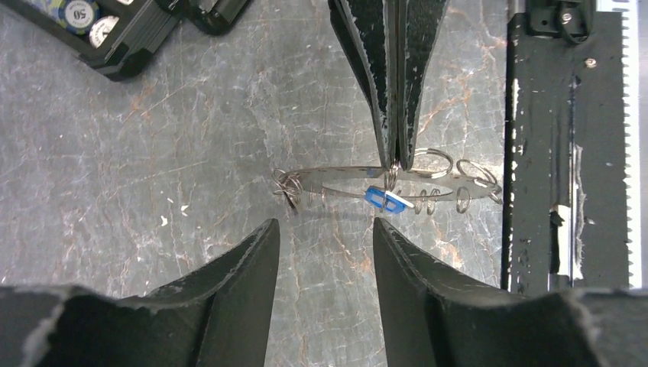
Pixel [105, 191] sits 35.3 cm from the camera.
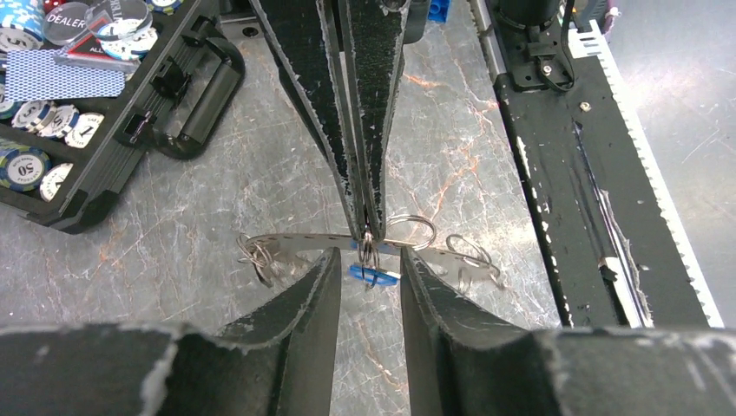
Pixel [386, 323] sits 32.5 cm from the camera.
